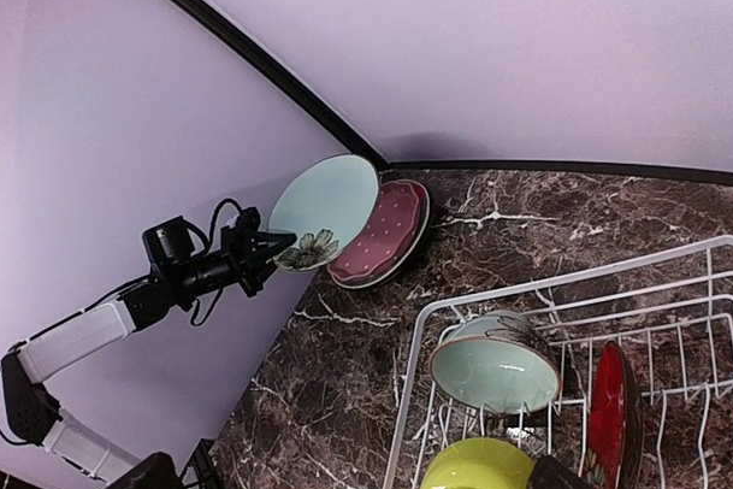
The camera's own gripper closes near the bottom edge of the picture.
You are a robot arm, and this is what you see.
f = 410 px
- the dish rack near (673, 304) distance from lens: 319 millimetres.
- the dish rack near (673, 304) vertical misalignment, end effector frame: Down 75 millimetres.
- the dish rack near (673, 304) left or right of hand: Right.
